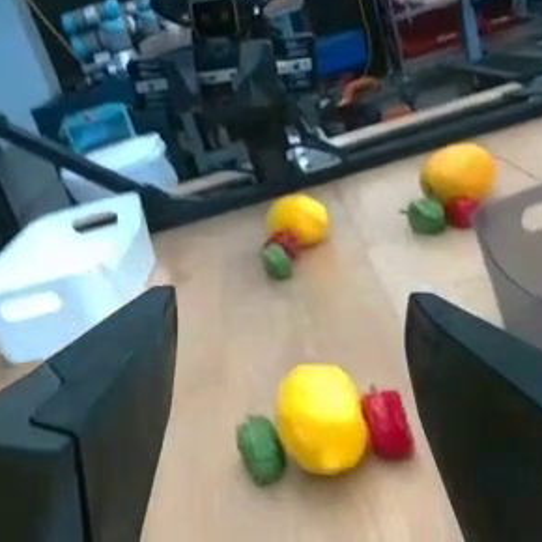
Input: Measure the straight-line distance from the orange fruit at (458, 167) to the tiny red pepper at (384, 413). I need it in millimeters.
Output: 303 mm.
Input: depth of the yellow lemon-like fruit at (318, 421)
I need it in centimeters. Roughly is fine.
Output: 32 cm.
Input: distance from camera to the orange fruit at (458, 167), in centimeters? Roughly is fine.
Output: 56 cm.
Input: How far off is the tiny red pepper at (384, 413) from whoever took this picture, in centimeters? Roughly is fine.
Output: 33 cm.
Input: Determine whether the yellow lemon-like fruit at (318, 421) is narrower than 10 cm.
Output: Yes.
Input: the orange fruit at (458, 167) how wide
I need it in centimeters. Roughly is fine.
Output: 7 cm.
